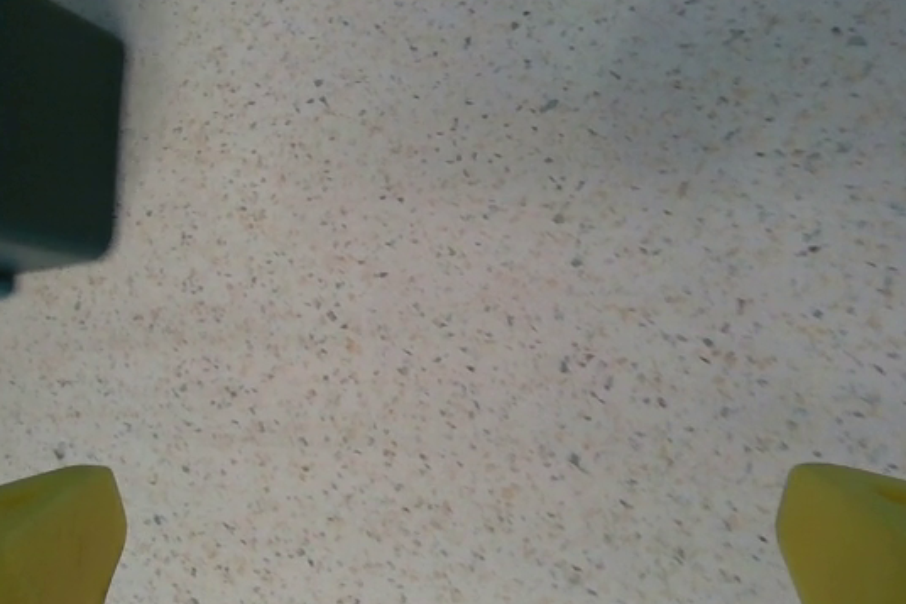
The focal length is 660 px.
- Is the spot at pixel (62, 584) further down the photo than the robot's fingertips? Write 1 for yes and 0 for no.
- 1.
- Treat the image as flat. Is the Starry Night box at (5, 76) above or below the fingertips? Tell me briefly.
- The Starry Night box at (5, 76) appears above the fingertips in the image.
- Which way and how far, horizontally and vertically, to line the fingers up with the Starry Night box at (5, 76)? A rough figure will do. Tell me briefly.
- Move the gripper 19 cm left and 1 cm up.
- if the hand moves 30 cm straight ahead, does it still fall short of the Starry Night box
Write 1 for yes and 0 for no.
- 0
